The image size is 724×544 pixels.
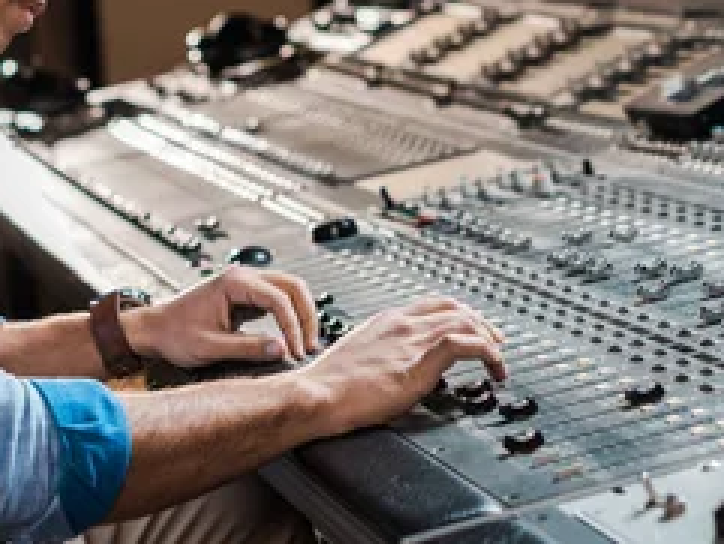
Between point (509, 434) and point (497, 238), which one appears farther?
point (497, 238)

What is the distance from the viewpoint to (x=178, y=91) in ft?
13.4

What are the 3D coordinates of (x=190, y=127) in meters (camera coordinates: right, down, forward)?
(-0.32, -0.27, 3.69)

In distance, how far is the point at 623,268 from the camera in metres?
2.26

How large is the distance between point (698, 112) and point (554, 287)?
0.68 m

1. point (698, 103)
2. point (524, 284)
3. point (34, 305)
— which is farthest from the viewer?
point (34, 305)

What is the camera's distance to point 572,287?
2217 millimetres

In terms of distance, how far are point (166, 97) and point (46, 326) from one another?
5.88 feet

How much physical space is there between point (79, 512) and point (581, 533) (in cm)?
43

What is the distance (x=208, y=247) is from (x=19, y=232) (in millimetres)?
461

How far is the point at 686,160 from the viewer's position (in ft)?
9.06

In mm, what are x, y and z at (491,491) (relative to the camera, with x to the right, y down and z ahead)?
(103, 176, 1598)

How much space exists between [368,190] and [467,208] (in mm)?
275

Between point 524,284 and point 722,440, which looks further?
point 524,284

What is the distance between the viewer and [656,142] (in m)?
2.89

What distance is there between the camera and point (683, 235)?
7.79ft

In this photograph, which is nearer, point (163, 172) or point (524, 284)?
point (524, 284)

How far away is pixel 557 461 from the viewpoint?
1.65 meters

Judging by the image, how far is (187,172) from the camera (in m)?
3.29

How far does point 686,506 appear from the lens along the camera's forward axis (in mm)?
1491

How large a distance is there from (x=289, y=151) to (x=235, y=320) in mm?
1160

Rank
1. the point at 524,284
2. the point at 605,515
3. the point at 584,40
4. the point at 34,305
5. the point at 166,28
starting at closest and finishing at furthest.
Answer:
1. the point at 605,515
2. the point at 524,284
3. the point at 584,40
4. the point at 34,305
5. the point at 166,28

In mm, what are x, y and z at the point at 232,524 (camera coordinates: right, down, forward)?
(-150, 293, 2290)
